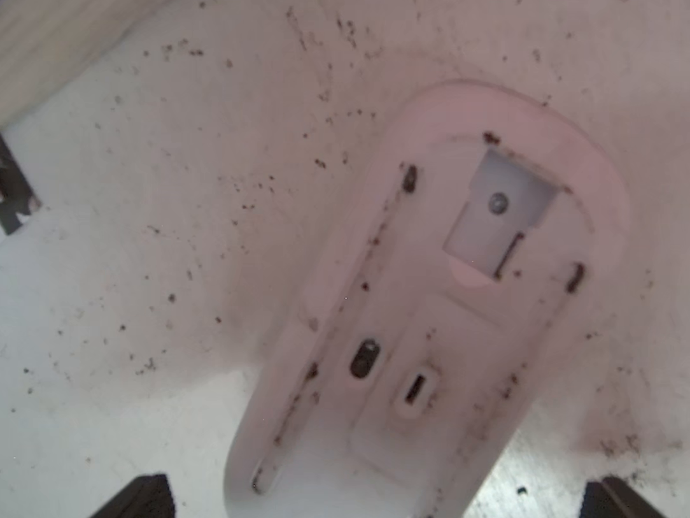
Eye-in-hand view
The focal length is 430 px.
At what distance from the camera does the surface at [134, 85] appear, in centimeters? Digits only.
11.9
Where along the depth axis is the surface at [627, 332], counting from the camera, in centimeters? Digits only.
9.6
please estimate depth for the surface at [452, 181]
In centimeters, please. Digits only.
8.1
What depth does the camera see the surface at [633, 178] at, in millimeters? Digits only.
91
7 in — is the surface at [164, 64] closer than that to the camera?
Yep.
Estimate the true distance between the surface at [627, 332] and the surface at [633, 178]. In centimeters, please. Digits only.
3.4
